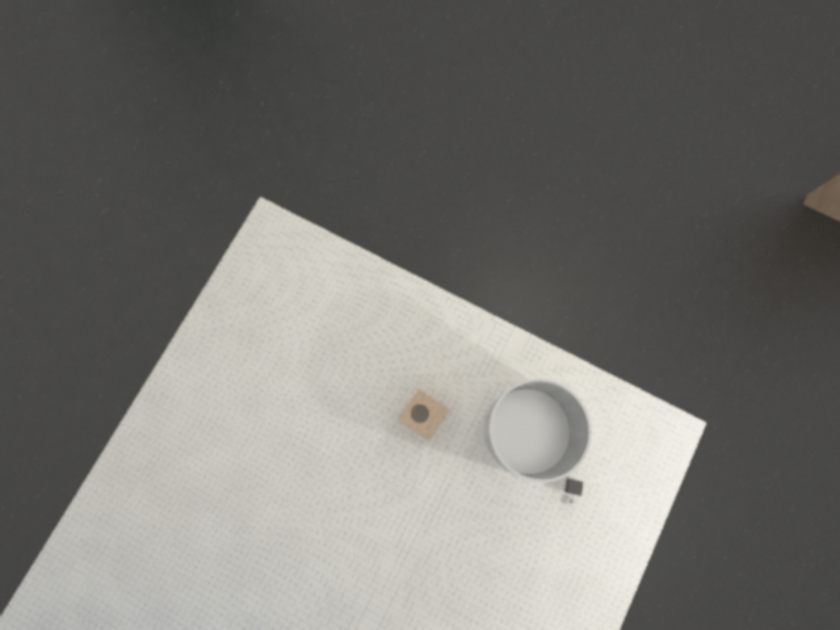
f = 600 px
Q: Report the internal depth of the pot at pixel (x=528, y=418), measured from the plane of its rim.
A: 4.5 inches
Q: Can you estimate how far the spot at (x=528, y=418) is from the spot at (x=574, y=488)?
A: 5.3 inches
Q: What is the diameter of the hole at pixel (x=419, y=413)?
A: 1.2 inches
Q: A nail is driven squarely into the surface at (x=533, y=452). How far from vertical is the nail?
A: 0 degrees
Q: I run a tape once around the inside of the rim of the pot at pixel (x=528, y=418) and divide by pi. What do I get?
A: 5.8 inches
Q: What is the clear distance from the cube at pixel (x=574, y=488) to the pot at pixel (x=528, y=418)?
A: 0.9 inches
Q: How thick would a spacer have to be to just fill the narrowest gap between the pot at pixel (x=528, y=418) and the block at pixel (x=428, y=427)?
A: 2.4 inches
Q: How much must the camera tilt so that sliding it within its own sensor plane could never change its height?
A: 12 degrees
